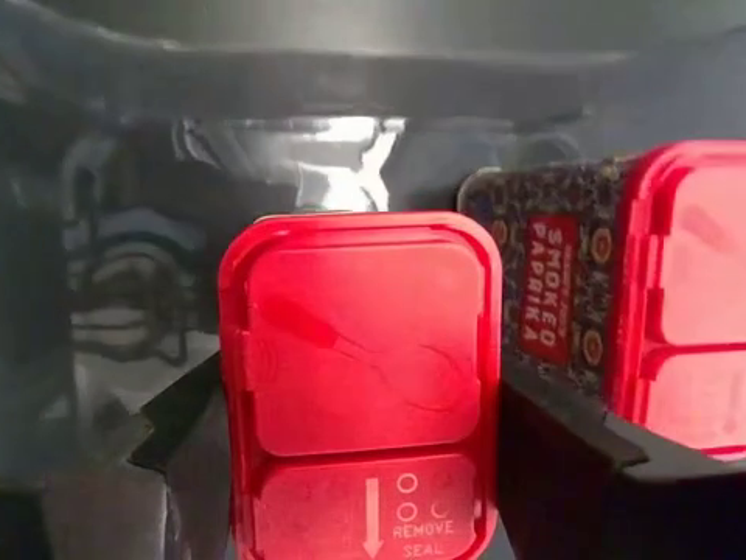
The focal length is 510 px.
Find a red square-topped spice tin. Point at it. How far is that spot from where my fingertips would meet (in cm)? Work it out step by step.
Where the fingertips would meet: pixel (359, 368), depth ≈ 10.9 cm
Red square-topped spice tin: pixel (359, 358), depth ≈ 9.0 cm
Ahead = object depth - fingertip depth = 9.0 - 10.9 = -1.9 cm
Right of the fingertips ≈ -0.2 cm
Down from the fingertips ≈ -0.5 cm
Distance = sqrt(ahead^2 + right^2 + down^2) = sqrt((-1.9)^2 + (-0.2)^2 + (-0.5)^2) = 2.0 cm
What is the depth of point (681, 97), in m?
0.199
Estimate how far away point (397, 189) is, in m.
0.181
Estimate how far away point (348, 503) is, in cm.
9.4
